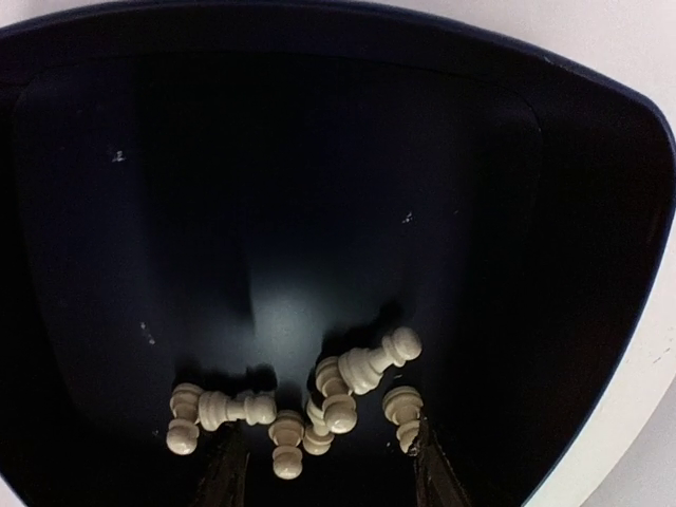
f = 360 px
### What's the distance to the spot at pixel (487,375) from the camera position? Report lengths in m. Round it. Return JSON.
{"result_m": 0.12}

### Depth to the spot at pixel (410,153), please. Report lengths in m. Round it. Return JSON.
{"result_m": 0.10}

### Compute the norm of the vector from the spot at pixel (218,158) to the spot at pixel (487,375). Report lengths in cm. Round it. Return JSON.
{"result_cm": 12}

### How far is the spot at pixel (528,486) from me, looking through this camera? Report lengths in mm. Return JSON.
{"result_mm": 92}

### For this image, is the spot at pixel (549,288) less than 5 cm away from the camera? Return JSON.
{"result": false}

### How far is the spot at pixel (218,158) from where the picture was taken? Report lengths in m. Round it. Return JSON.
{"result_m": 0.10}

